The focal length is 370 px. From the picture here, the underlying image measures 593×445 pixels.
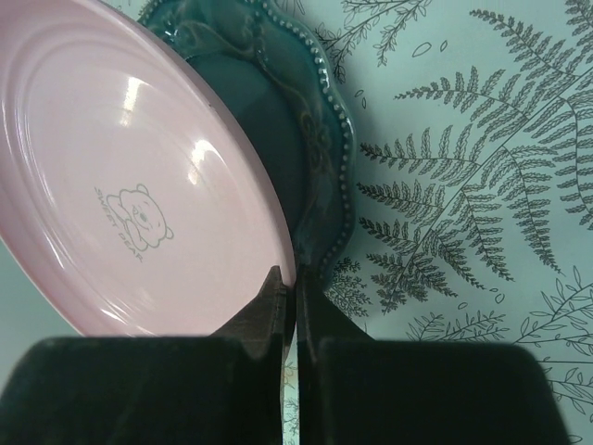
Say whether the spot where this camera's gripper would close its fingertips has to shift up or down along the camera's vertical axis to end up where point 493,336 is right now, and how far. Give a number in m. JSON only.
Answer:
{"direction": "down", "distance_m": 0.032}

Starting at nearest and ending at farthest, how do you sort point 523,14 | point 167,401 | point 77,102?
point 167,401, point 523,14, point 77,102

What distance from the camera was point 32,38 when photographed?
14.2 centimetres

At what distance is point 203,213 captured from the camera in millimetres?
155

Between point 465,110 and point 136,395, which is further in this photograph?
point 465,110

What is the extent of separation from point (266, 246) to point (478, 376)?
11.1cm

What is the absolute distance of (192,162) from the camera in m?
0.143

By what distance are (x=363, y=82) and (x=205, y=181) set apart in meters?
0.092

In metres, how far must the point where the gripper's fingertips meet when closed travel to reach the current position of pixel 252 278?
0.019

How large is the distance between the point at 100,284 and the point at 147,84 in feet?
0.447

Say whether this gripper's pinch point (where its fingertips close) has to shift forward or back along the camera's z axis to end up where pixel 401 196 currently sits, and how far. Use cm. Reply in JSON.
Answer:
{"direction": "forward", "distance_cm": 2.9}

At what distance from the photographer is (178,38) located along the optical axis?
21.2 cm

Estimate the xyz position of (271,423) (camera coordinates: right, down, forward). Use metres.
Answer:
(-0.005, 0.036, 0.066)

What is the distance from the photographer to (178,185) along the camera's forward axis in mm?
156

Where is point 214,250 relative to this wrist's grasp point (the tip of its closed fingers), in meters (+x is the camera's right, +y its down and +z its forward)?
(-0.035, -0.008, 0.012)

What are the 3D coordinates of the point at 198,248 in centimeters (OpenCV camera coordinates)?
(-4.5, 1.0, 16.7)

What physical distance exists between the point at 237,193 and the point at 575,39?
0.135 metres

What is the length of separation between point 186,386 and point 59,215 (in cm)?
21.8

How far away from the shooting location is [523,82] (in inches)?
5.57

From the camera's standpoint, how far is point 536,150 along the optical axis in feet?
0.472

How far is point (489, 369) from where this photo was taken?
32 mm

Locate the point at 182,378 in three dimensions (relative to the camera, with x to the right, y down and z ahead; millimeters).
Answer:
(-10, 13, 32)

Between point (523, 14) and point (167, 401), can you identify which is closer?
point (167, 401)

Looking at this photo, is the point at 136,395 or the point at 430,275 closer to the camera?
the point at 136,395

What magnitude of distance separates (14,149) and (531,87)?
0.803ft

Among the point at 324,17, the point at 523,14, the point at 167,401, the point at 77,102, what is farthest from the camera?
the point at 324,17

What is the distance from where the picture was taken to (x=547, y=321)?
15.4 cm
